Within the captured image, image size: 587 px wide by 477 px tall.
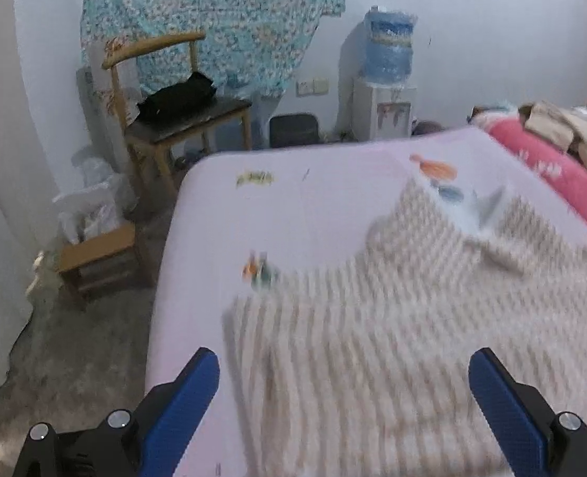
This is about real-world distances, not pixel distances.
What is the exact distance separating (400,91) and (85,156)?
5.239 feet

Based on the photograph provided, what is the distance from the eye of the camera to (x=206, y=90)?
1073 mm

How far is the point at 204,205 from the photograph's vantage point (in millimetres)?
438

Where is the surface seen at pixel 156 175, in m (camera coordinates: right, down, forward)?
(-0.689, -0.318, 1.499)

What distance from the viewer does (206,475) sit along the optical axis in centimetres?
18.2

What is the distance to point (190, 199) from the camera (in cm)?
46.1

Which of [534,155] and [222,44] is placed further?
[222,44]

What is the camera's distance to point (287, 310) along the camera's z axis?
255 millimetres

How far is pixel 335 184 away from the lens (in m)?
0.463

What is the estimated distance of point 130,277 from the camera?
3.354 ft

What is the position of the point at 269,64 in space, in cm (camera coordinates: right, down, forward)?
(-14.6, -88.4, 148.3)

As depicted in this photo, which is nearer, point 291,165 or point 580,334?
point 580,334

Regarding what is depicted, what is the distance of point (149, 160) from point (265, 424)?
149.3 centimetres

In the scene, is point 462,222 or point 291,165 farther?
point 291,165

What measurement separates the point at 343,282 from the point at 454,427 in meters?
0.164

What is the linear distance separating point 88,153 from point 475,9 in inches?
86.56

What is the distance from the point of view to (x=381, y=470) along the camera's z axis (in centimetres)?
14.9
